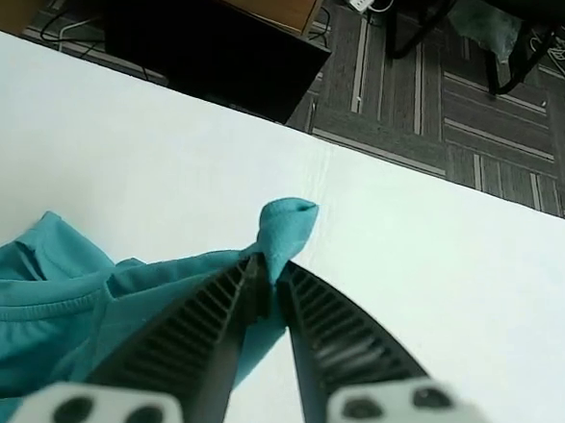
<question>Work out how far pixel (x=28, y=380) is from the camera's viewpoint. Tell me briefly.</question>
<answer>Approximately 28.3 cm.</answer>
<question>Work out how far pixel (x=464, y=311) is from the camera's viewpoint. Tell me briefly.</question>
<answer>Approximately 39.7 cm.</answer>
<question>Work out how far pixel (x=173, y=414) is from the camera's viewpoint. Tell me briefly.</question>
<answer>Approximately 7.4 cm.</answer>
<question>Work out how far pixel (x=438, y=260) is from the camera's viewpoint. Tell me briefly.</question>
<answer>Approximately 41.3 cm.</answer>
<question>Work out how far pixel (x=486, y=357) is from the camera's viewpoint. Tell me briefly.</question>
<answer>Approximately 38.3 cm.</answer>
